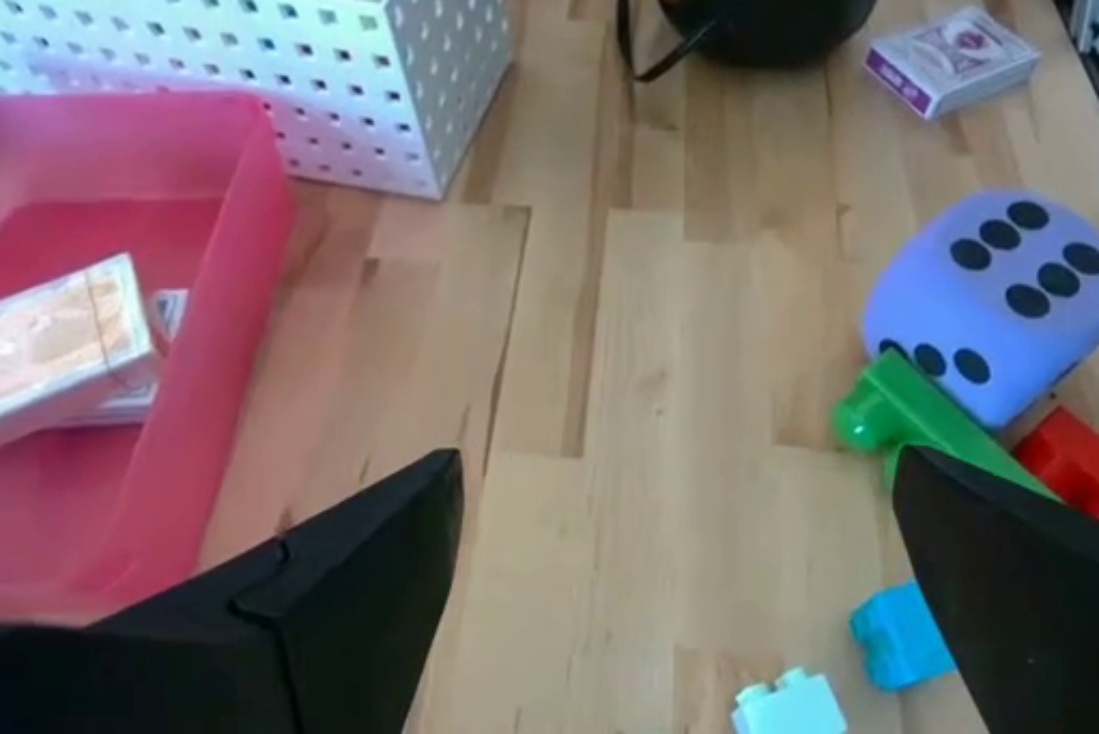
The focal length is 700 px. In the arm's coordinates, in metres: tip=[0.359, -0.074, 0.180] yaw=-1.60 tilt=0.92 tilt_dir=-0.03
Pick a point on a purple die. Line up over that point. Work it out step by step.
Purple die: pixel (1005, 291)
Where the gripper would land: (644, 671)
Offset right in the picture ≈ 0.142 m
Offset up in the picture ≈ 0.127 m
Picture right, in the arm's axes = (cos(yaw), sin(yaw)) = (cos(-1.60), sin(-1.60)) = (-0.029, -1.000)
Picture up, in the arm's axes = (-sin(yaw), cos(yaw)) = (1.000, -0.029)
Move = offset right · picture right + offset up · picture up = 0.142 · (-0.029, -1.000) + 0.127 · (1.000, -0.029) = (0.123, -0.146) m
Goal = tip + move = (0.359, -0.074) + (0.123, -0.146) = (0.482, -0.220) m
Distance to move = √(0.123² + (-0.146)²) = 0.191 m
Lined up to begin with (within 0.02 m)? 0.191 ≥ 0.02, so no
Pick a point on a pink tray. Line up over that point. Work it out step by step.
Pink tray: pixel (72, 177)
Where the gripper would land: (644, 671)
Offset right in the picture ≈ -0.326 m
Offset up in the picture ≈ 0.256 m
Picture right, in the arm's axes = (cos(yaw), sin(yaw)) = (cos(-1.60), sin(-1.60)) = (-0.029, -1.000)
Picture up, in the arm's axes = (-sin(yaw), cos(yaw)) = (1.000, -0.029)
Move = offset right · picture right + offset up · picture up = -0.326 · (-0.029, -1.000) + 0.256 · (1.000, -0.029) = (0.265, 0.319) m
Goal = tip + move = (0.359, -0.074) + (0.265, 0.319) = (0.624, 0.245) m
Distance to move = √(0.265² + 0.319²) = 0.415 m
Lined up to begin with (within 0.02 m)? 0.415 ≥ 0.02, so no
